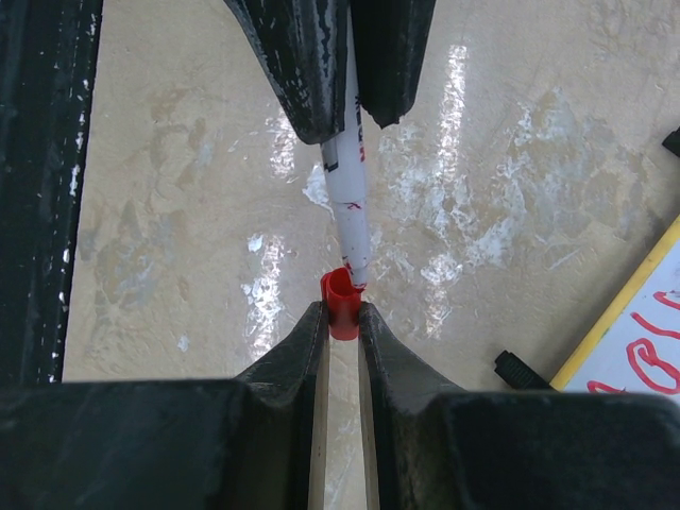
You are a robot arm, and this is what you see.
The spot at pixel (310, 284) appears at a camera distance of 9.2 inches.
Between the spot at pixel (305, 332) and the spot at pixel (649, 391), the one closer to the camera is the spot at pixel (305, 332).
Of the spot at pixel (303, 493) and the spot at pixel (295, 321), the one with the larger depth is the spot at pixel (295, 321).
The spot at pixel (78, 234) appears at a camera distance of 9.6 inches.
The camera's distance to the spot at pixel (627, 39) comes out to 9.0 inches.
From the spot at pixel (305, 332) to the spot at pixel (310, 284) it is 4.6 inches.
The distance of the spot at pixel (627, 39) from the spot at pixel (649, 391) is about 7.4 inches.
